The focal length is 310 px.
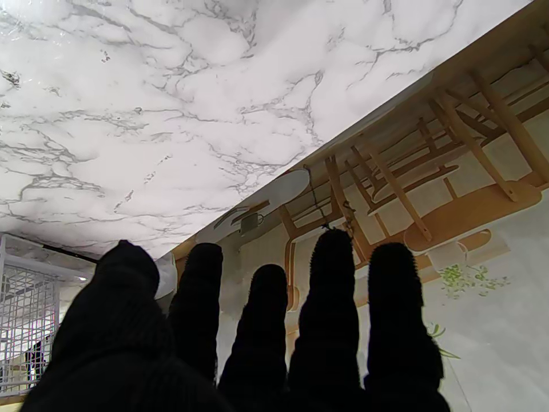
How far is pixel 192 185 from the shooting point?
0.370 meters

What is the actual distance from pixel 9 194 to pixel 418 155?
61.9 cm

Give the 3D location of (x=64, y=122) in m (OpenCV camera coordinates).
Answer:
(-0.172, -0.068, 0.242)

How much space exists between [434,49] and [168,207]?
332 mm

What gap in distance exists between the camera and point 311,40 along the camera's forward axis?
256mm

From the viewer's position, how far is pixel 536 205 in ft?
1.469

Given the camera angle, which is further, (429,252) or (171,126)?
(429,252)

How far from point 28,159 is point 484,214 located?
56.7cm

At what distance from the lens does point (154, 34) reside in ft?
0.687

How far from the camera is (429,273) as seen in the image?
48.3 centimetres

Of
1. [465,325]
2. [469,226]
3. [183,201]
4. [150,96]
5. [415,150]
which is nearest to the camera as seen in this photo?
[150,96]

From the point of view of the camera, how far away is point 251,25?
22.9cm

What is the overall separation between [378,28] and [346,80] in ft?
0.160

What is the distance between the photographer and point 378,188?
61.4 cm

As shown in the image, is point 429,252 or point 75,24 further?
point 429,252

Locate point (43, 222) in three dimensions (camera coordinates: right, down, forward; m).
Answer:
(-0.271, 0.019, 0.340)

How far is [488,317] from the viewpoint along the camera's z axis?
41.7 cm

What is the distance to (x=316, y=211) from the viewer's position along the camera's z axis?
687 mm

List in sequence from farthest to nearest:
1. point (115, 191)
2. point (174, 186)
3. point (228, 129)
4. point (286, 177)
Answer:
point (286, 177)
point (174, 186)
point (115, 191)
point (228, 129)

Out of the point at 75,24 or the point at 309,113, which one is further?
the point at 309,113

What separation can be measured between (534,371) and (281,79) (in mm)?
425

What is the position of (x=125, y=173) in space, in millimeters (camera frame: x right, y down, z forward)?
(-156, -34, 316)

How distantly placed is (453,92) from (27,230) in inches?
29.26
